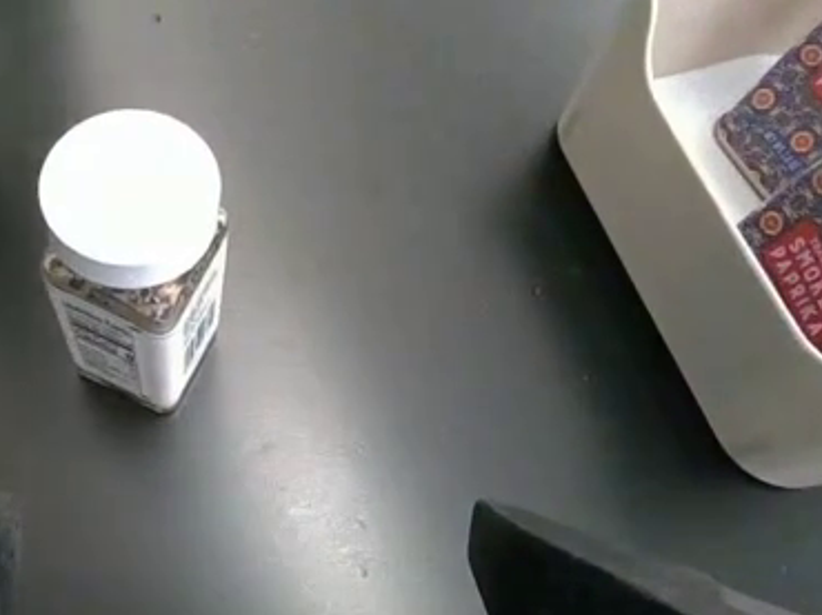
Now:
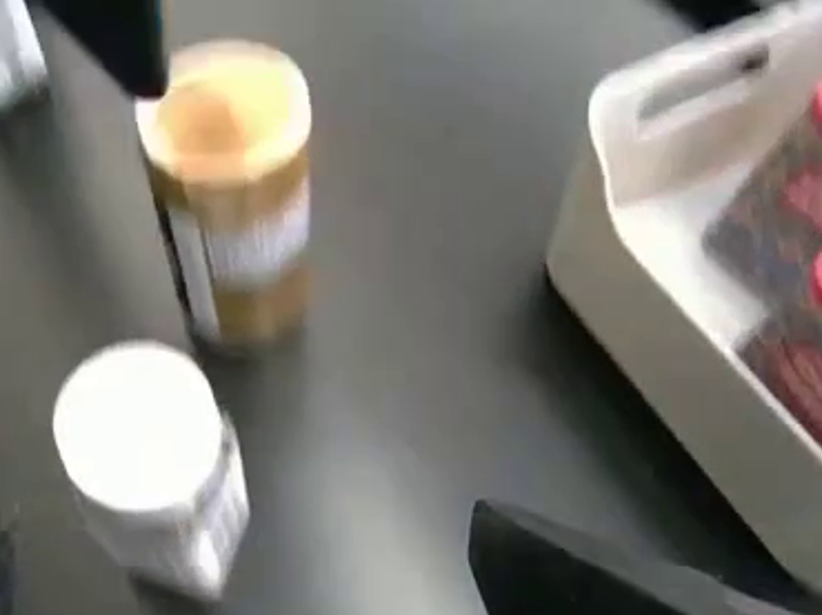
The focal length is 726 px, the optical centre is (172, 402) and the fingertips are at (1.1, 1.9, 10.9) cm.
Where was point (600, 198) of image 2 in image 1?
[639, 64]
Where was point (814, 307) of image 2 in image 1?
out of view
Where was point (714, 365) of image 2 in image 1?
[719, 242]
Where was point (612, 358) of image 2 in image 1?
[605, 231]
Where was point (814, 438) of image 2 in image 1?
[791, 325]
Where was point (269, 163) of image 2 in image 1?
out of view
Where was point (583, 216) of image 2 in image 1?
[608, 81]
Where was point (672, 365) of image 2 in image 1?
[669, 242]
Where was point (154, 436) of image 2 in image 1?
[146, 206]
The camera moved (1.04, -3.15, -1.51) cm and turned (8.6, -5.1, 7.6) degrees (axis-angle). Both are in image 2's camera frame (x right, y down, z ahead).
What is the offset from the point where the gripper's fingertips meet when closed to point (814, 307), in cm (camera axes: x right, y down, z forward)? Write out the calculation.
In image 1: out of view, so can't triangulate
Estimated depth ≈ 22.7 cm
Right of the camera ≈ 20.4 cm
Down from the camera ≈ -3.0 cm
From the fingertips = (right, down, depth) - fingertips = (20.4, -3.0, 22.7) - (1.1, 1.9, 10.9) = (19.3, -4.9, 11.8) cm
Between the fingers? no
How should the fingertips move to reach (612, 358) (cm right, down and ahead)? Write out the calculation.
In image 1: (605, 231)
Lens distortion: small
With the camera's turn undone = (605, 231) rotated by (-8.6, 5.1, -7.6) degrees = (662, 275)
Parallax in y = 275 - 358 = -83 px
Pixels from centre = 275 - 402 = -127 px
Depth = (focal length · move down - pixels from centre · move ahead) / parallax = (726 · (-3.15) - (-127) · (-1.51)) / (-83) = (-2286.9 - 191.77) / (-83) = -2478.67 / (-83) = 29.9 cm
Right of the camera ≈ 18.3 cm
Down from the camera ≈ -1.8 cm
From the fingertips = (right, down, depth) - fingertips = (18.3, -1.8, 29.9) - (1.1, 1.9, 10.9) = (17.2, -3.7, 19.0) cm
Between the fingers? no
